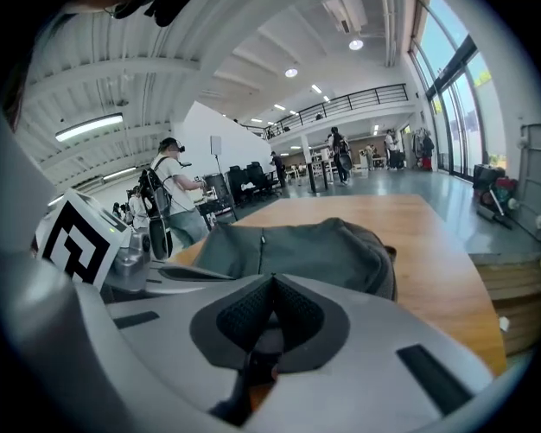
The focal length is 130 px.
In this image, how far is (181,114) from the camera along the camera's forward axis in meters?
1.92

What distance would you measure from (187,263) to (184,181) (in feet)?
2.94

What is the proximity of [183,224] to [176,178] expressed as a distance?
0.43 m

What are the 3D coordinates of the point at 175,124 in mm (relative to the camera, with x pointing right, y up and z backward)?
(-2148, 2014, -2149)

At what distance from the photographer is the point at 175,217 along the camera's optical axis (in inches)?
42.28

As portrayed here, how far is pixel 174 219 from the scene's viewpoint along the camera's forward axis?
1.08m

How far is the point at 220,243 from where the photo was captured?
32.0 cm

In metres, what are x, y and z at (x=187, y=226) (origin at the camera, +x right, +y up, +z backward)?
(-0.810, -0.097, -1.149)

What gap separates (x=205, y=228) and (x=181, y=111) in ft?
8.14

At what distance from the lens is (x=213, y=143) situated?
95.51 inches

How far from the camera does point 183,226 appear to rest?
113.4cm

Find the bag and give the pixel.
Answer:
(315, 246)

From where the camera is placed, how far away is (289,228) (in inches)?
14.62

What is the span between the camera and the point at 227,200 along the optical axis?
5.865 feet

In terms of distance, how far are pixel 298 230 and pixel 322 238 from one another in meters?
0.07
